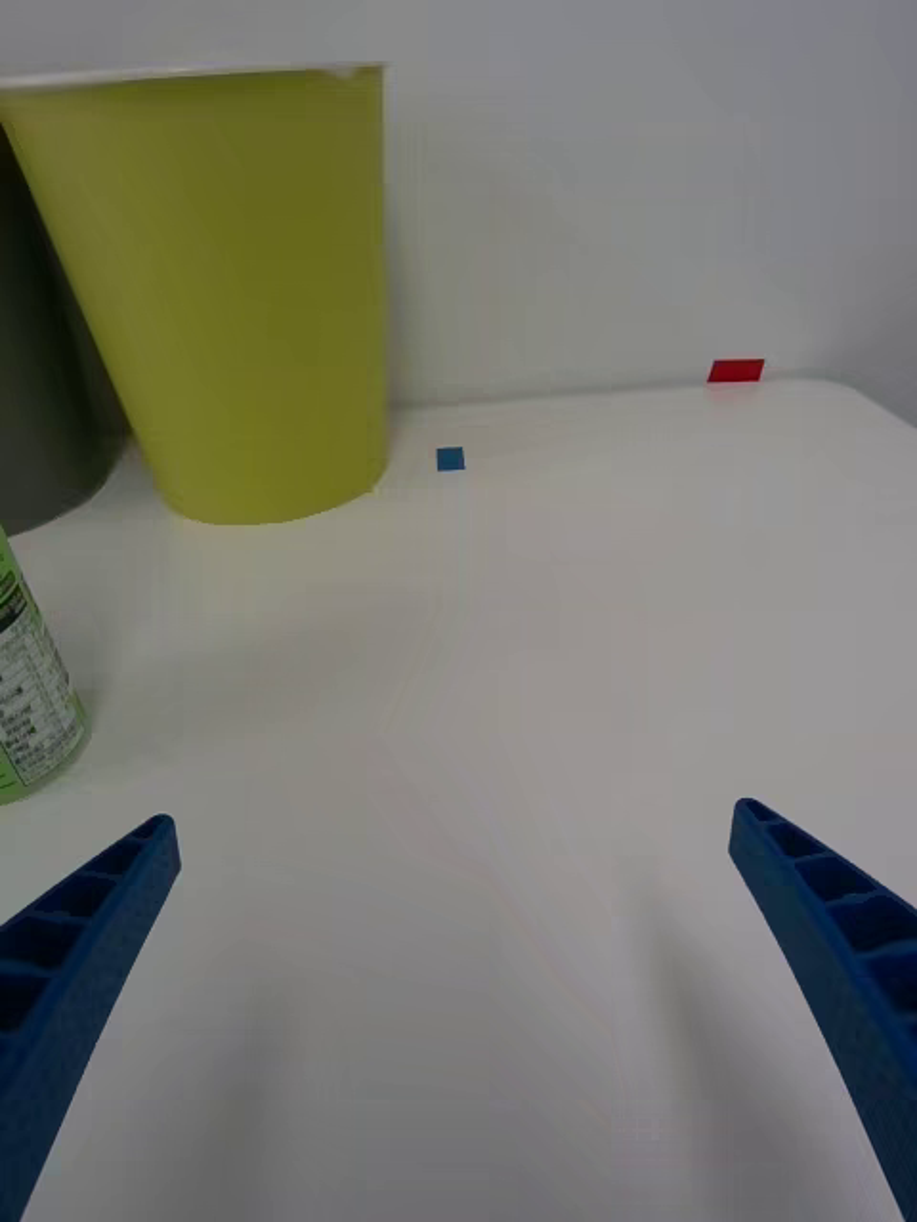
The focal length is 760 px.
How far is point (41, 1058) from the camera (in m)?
0.088
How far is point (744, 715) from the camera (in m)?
0.307
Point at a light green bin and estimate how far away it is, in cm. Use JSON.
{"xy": [230, 289], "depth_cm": 37.2}
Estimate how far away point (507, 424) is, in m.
0.569
